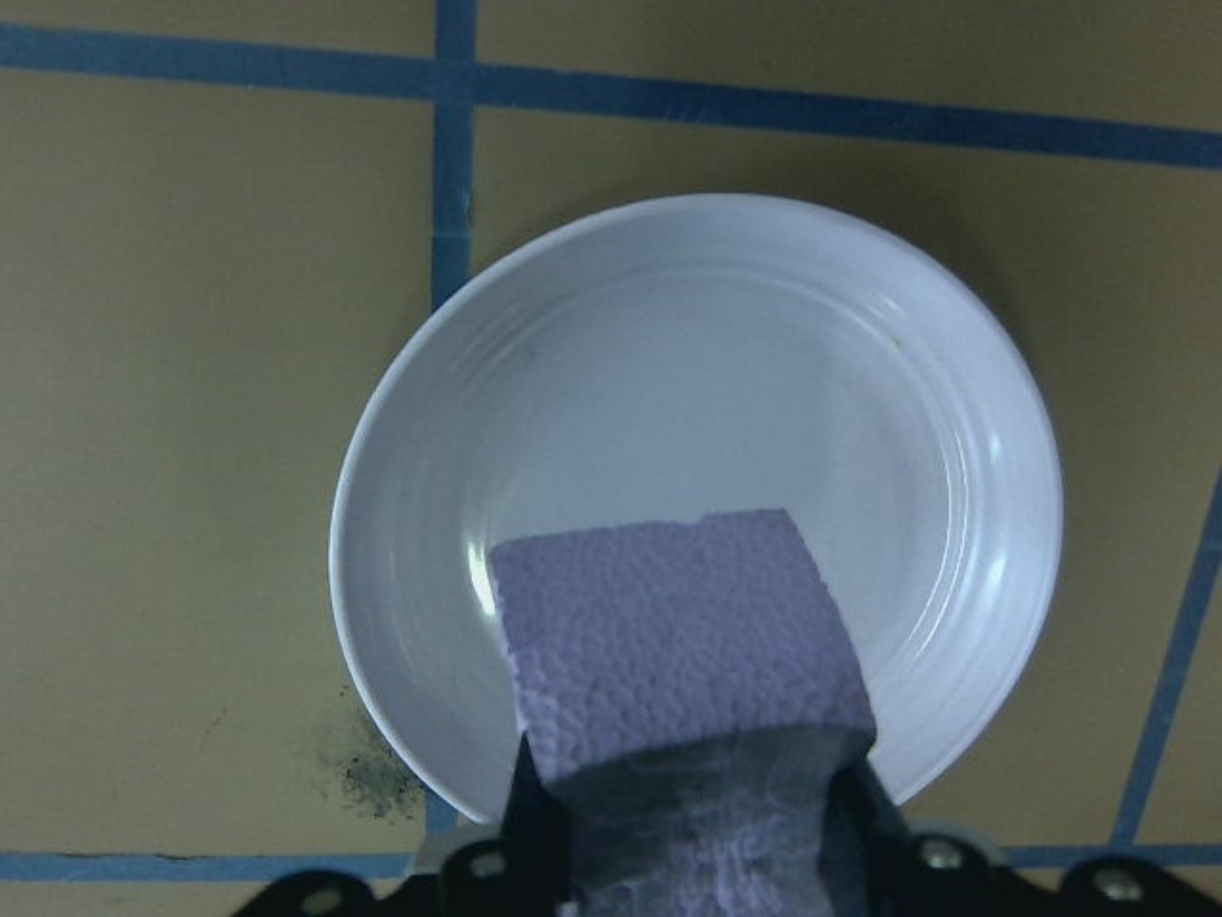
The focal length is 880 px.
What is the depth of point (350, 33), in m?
0.216
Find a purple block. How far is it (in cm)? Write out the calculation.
Location: (659, 635)
Edges: (512, 664), (839, 615)
Size in the image = √((839 − 512)² + (664 − 615)²) = 331 px
True size ≈ 5.4 cm
Depth = focal length × true size ÷ size in the image = 880 × 5.4 ÷ 331 = 14.4 cm
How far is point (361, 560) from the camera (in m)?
0.237
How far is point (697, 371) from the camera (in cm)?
24.6
